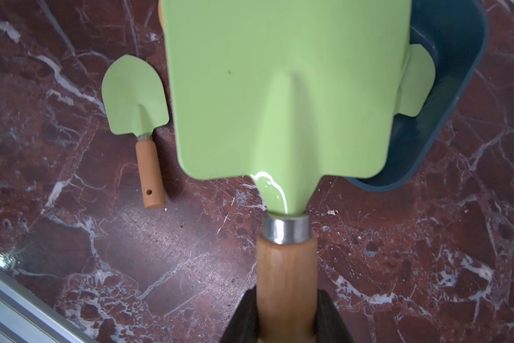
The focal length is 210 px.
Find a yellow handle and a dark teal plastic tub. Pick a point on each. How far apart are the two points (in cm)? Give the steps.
Yellow handle: at (151, 182), depth ≈ 25.5 cm
Dark teal plastic tub: at (448, 22), depth ≈ 27.4 cm
Gap across the image ≈ 41.7 cm
Depth gap = 27.4 - 25.5 = 1.9 cm
Straight-line distance = sqrt(gap across the image^2 + depth gap^2) = sqrt(41.7^2 + 1.9^2) = 41.7 cm
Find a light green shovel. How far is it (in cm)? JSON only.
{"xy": [296, 67], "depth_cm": 6.9}
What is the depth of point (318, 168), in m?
0.076
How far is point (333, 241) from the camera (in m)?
0.297
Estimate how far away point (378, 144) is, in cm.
7.7
